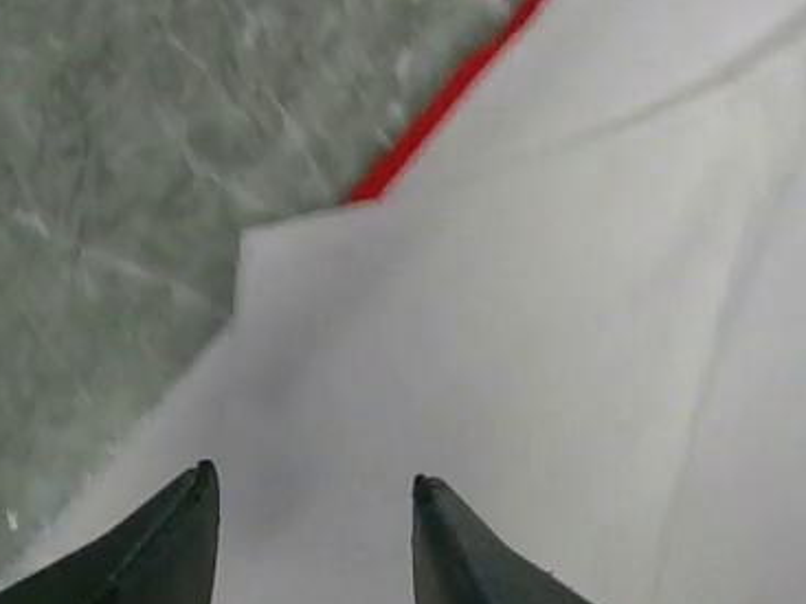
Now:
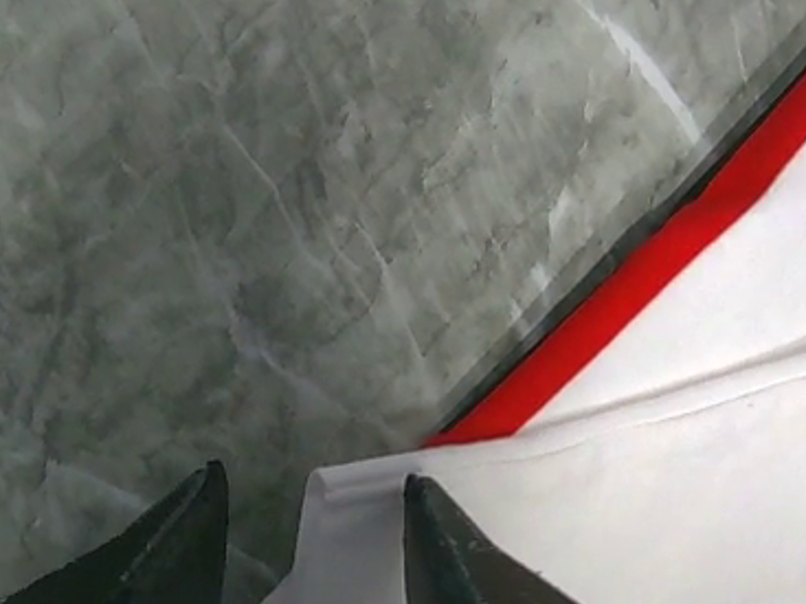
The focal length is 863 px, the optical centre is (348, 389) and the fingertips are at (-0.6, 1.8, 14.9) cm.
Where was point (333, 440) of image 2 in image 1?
[260, 223]
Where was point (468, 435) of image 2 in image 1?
[352, 209]
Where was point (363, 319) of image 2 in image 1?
[273, 146]
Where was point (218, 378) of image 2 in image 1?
[182, 189]
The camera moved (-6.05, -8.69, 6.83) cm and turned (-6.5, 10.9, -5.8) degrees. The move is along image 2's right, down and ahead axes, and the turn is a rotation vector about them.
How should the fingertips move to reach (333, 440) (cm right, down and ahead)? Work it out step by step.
In image 1: (260, 223)
Lens distortion: small
Without the rotation = (260, 223) rotated by (6.5, -10.9, 5.8) degrees = (107, 93)
Parallax in y = 93 - 440 = -347 px
Pixels from centre = 93 - 389 = -296 px
Depth = (focal length · move down - pixels from centre · move ahead) / parallax = (863 · (-8.69) - (-296) · 6.83) / (-347) = (-7499.47 - (-2021.68)) / (-347) = -5477.79 / (-347) = 15.8 cm
Right of the camera = (x - centre x) · depth / focal length = (333 - 348) · 15.8 / 863 = -0.3 cm
Down from the camera = (y - centre y) · depth / focal length = (440 - 389) · 15.8 / 863 = 0.9 cm
Offset = (right, down, depth) - fingertips = (-0.3, 0.9, 15.8) - (-0.6, 1.8, 14.9) = (0.3, -0.9, 0.9) cm
Between the fingers? maybe
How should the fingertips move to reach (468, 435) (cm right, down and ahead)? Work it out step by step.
In image 1: (352, 209)
Lens distortion: small
Without the rotation = (352, 209) rotated by (6.5, -10.9, 5.8) degrees = (208, 93)
Parallax in y = 93 - 435 = -342 px
Pixels from centre = 93 - 389 = -296 px
Depth = (focal length · move down - pixels from centre · move ahead) / parallax = (863 · (-8.69) - (-296) · 6.83) / (-342) = (-7499.47 - (-2021.68)) / (-342) = -5477.79 / (-342) = 16.0 cm
Right of the camera = (x - centre x) · depth / focal length = (468 - 348) · 16.0 / 863 = 2.2 cm
Down from the camera = (y - centre y) · depth / focal length = (435 - 389) · 16.0 / 863 = 0.9 cm
Offset = (right, down, depth) - fingertips = (2.2, 0.9, 16.0) - (-0.6, 1.8, 14.9) = (2.8, -0.9, 1.1) cm
Between the fingers? maybe
